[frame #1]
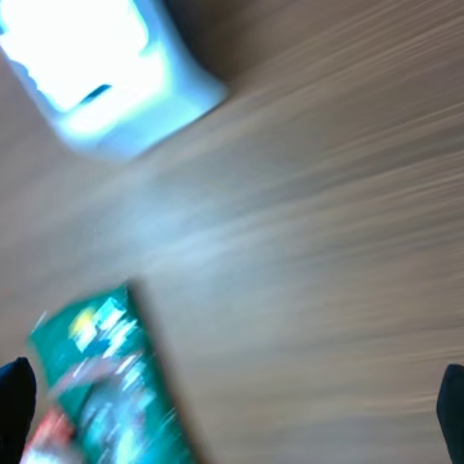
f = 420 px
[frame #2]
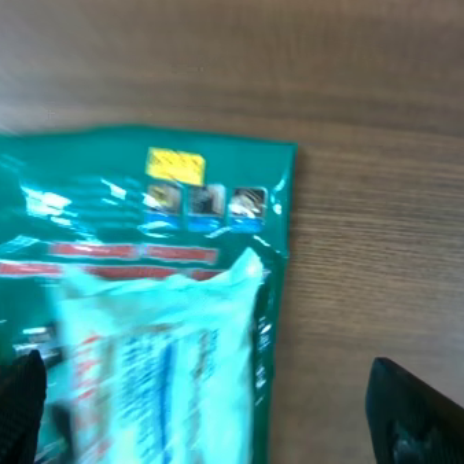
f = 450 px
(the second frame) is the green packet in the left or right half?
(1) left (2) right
1
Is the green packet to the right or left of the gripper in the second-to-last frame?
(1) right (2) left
2
